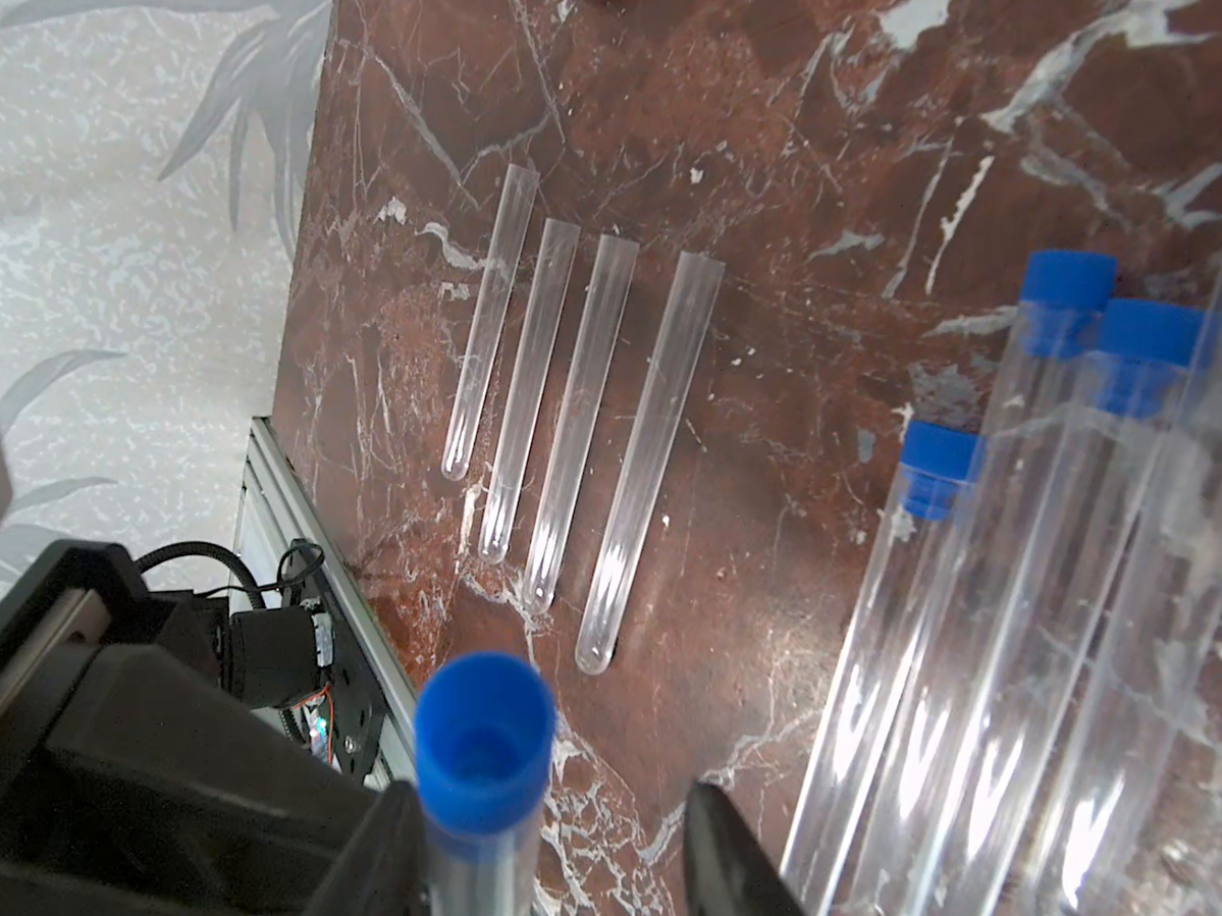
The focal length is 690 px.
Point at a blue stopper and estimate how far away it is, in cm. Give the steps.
Position in the image: (483, 721)
Opposite edges: (416, 744), (551, 744)
Apparent size = 551 - 416 = 135 px
Actual size ≈ 1.5 cm
Distance from the camera = focal length * actual size / apparent size = 690 * 1.5 / 135 = 7.7 cm
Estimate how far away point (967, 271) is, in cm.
16.8
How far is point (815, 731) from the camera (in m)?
0.195
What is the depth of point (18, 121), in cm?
55.6
